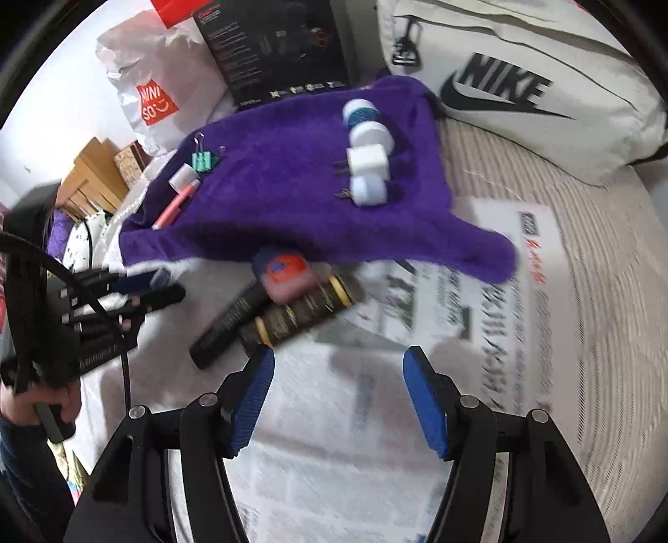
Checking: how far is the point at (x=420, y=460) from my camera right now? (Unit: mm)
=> 109
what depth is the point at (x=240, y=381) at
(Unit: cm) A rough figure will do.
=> 8
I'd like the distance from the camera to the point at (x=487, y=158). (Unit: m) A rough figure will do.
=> 0.20
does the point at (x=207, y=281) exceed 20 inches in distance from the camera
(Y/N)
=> N
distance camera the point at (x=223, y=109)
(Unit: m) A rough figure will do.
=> 0.35
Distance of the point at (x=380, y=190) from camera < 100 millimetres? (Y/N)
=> N
